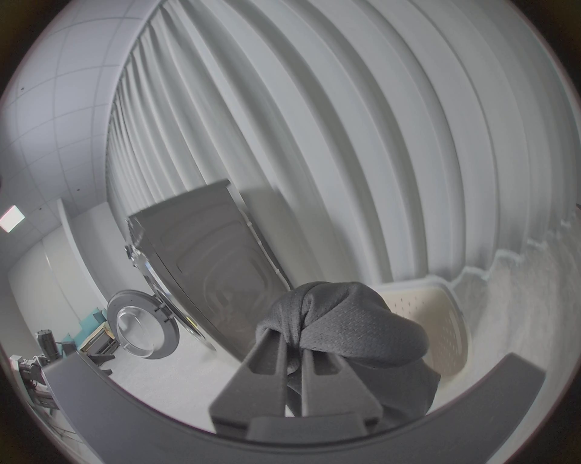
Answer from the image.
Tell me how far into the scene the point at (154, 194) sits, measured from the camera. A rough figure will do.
112 centimeters
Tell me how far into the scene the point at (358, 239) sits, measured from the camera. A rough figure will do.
64 centimeters
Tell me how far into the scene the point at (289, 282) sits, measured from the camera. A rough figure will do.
85 centimeters
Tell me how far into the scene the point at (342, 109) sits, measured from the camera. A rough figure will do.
47 centimeters
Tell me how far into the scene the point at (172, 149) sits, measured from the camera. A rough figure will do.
81 centimeters
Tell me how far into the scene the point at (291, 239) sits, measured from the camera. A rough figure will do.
82 centimeters
